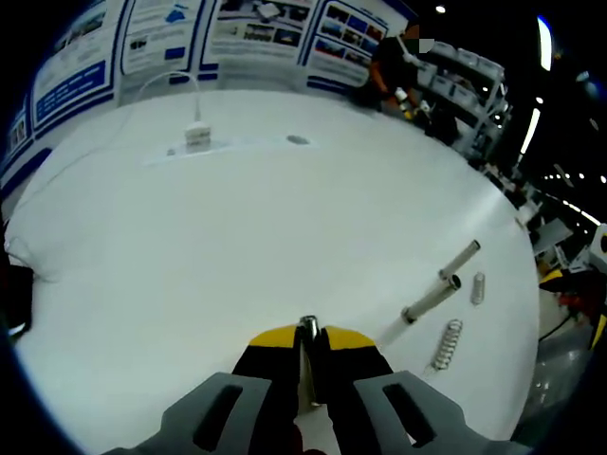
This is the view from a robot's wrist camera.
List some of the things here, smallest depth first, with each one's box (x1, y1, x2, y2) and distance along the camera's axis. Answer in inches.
- metal tube: [299, 316, 321, 409]; 4.3 in
- metal spring: [432, 319, 463, 370]; 4.4 in
- white power adapter: [185, 121, 211, 153]; 8.4 in

